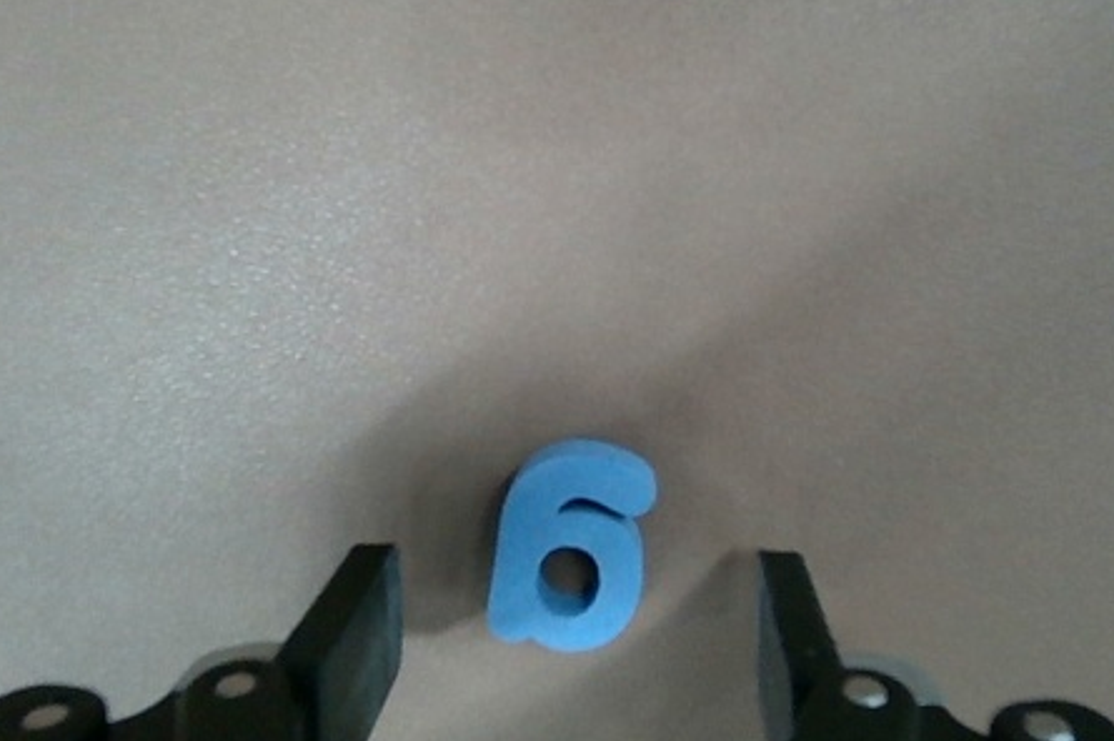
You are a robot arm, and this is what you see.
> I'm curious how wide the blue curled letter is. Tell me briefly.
Probably around 2.2 centimeters.
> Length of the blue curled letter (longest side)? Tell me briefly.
Probably 3.4 centimeters.
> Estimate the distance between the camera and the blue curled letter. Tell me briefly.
Depth: 15.1 centimeters.
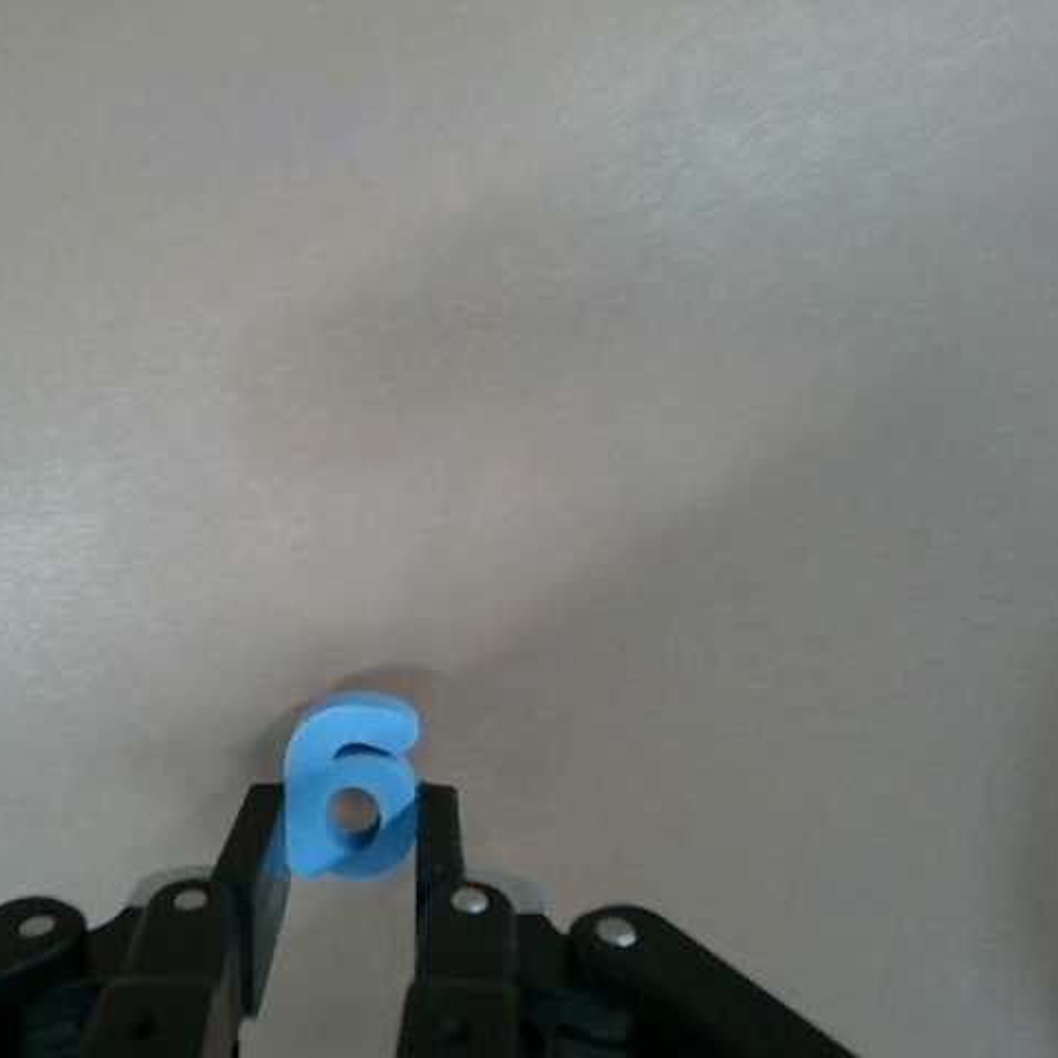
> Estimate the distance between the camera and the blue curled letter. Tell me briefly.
Depth: 14.9 centimeters.
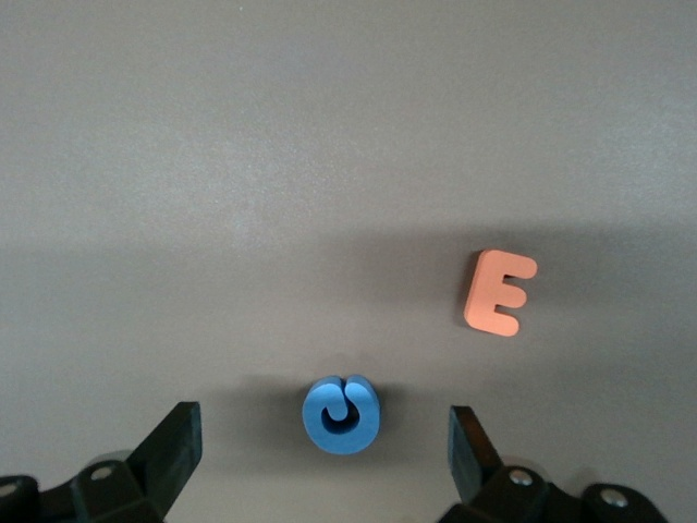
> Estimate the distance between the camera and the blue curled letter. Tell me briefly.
Depth: 17.2 centimeters.
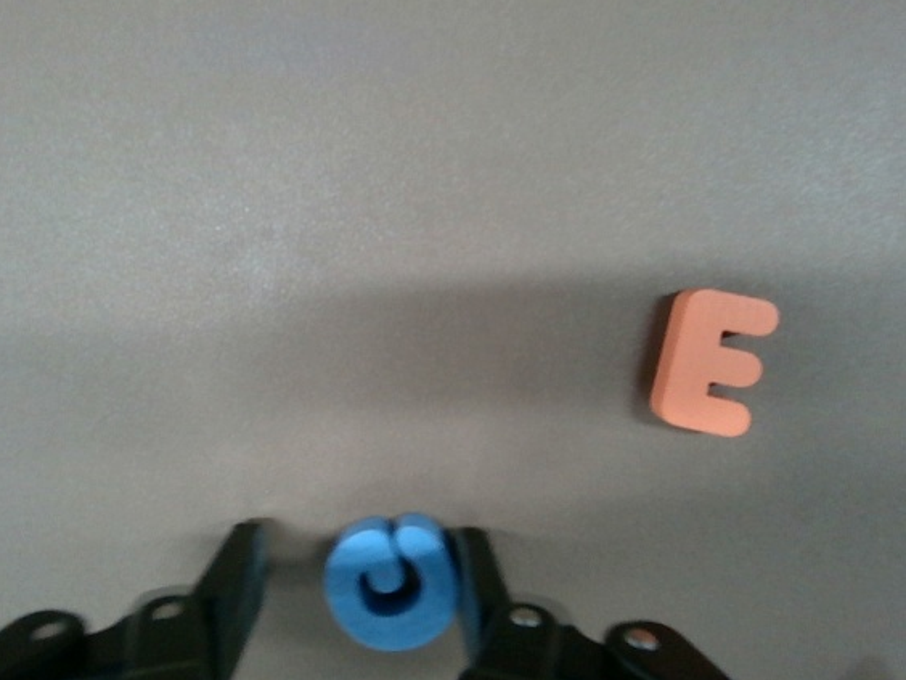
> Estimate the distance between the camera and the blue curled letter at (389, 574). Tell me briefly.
Depth: 14.8 centimeters.
